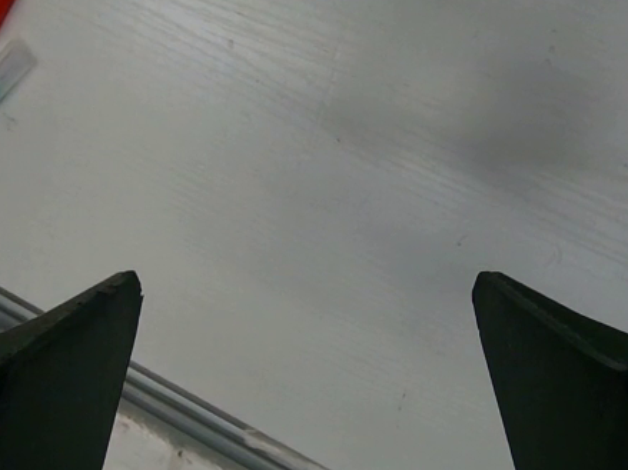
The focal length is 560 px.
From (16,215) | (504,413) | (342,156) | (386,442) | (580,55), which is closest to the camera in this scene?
(504,413)

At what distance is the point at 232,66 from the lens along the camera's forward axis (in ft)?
0.75

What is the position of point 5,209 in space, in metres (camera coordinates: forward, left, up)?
(0.312, 0.173, 0.015)

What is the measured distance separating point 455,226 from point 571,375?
0.431 ft

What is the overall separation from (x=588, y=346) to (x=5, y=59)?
279mm

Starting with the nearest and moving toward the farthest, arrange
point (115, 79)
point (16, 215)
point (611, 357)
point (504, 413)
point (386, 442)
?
point (611, 357) < point (504, 413) < point (115, 79) < point (386, 442) < point (16, 215)

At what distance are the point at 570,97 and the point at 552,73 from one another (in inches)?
0.41

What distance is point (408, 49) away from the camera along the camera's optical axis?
0.20m

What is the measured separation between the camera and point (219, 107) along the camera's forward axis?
238mm

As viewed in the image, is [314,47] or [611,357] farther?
[314,47]

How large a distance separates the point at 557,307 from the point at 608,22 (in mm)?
113

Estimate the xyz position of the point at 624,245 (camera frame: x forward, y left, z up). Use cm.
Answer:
(20.4, -11.3, -0.3)

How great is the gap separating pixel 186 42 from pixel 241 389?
18.1 cm

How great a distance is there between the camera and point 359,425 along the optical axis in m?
0.29

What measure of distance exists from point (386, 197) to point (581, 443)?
5.70 inches

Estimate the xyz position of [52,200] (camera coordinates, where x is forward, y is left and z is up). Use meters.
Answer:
(0.296, 0.139, 0.018)

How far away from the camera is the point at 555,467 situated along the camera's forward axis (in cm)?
10.4

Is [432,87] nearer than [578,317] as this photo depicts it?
No

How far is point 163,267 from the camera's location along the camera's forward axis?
288 mm

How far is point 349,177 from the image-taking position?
23.1cm

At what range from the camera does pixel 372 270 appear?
0.25 metres

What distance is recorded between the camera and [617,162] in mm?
193

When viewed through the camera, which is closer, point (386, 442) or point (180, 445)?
point (386, 442)
